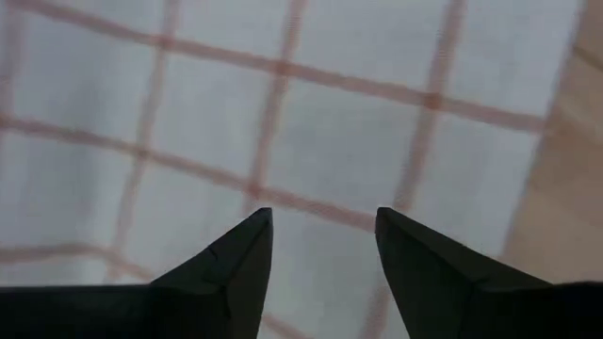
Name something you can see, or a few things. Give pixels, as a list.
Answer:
- cloth [329, 122]

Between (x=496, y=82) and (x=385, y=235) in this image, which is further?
(x=496, y=82)

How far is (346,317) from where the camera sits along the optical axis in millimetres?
147

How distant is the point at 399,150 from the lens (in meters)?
0.143

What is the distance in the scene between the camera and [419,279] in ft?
0.250

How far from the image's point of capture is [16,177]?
0.173 m

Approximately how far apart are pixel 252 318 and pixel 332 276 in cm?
7.9

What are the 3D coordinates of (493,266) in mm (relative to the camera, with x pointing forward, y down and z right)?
(65, 20, 41)

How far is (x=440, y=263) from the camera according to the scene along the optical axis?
6.7 cm

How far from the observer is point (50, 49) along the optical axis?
0.580ft

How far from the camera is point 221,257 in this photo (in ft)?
0.223

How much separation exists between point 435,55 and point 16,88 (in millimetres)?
232

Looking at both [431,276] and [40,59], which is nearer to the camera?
[431,276]

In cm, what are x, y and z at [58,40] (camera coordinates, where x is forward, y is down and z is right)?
(17.6, -7.6, -14.1)

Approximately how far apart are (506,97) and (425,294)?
103 millimetres

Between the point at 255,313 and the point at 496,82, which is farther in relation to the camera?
the point at 496,82

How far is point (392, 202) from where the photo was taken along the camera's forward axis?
0.144 metres
